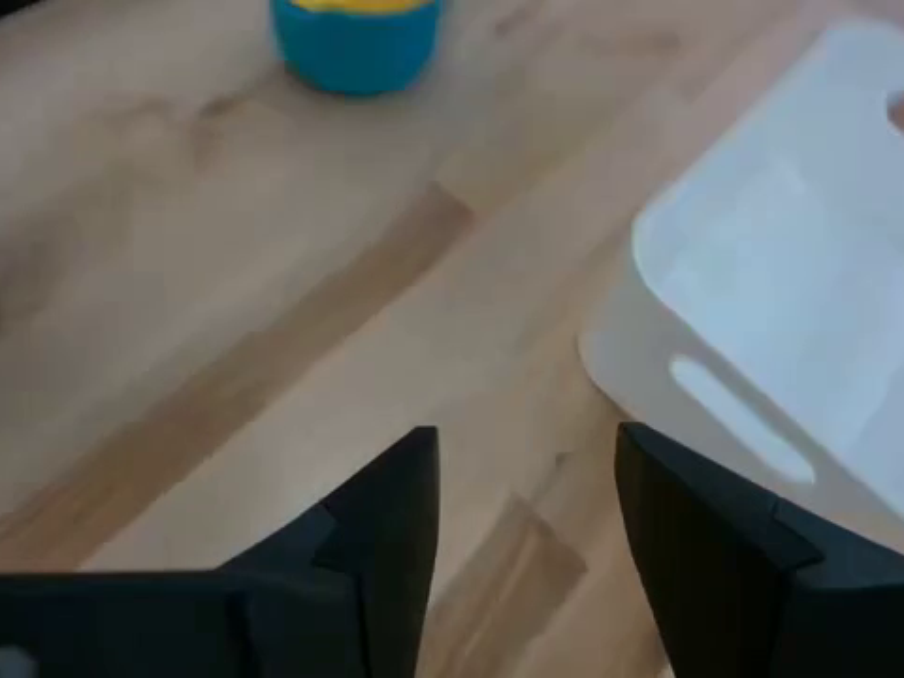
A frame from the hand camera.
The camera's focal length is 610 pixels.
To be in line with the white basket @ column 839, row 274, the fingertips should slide 18.6 centimeters to the right.
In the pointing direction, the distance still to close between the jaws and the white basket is 22.1 centimeters.
